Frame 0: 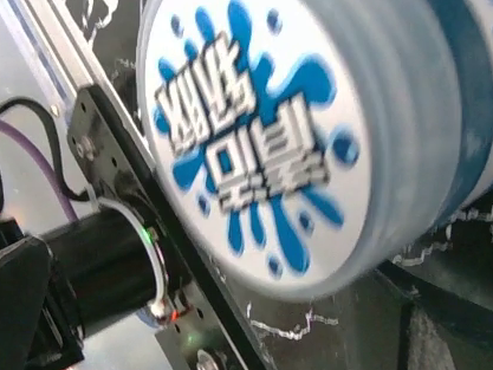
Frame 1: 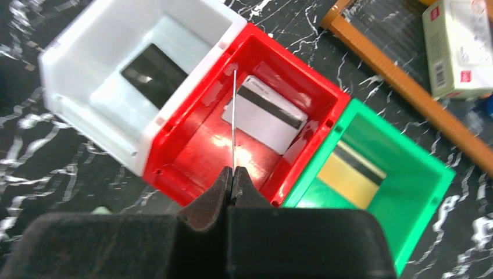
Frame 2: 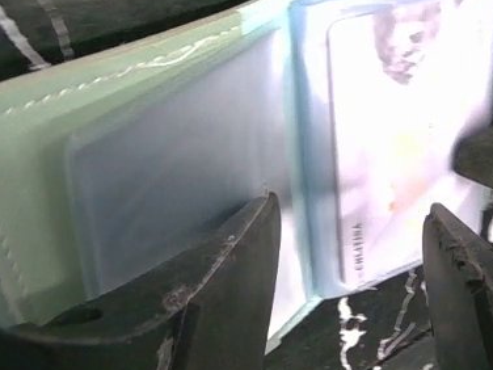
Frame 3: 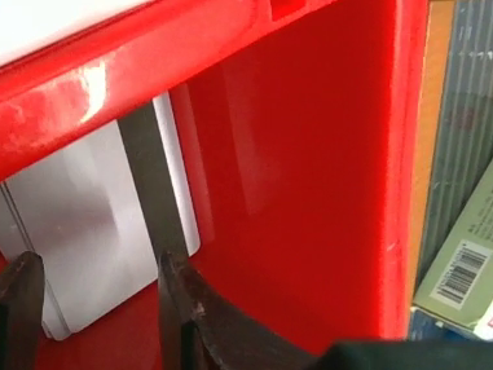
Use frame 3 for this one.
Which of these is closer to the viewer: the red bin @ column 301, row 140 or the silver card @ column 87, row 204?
the red bin
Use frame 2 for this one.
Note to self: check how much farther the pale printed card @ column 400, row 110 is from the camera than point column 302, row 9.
2.0 cm
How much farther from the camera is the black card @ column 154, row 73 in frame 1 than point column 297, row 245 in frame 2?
12.5 cm
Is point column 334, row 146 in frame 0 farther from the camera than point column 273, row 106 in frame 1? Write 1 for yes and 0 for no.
0
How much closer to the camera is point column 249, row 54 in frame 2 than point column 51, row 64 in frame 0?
19.8 cm
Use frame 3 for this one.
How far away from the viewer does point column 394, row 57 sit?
10.6 cm
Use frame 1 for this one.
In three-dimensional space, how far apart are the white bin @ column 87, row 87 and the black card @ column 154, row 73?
7.2 cm
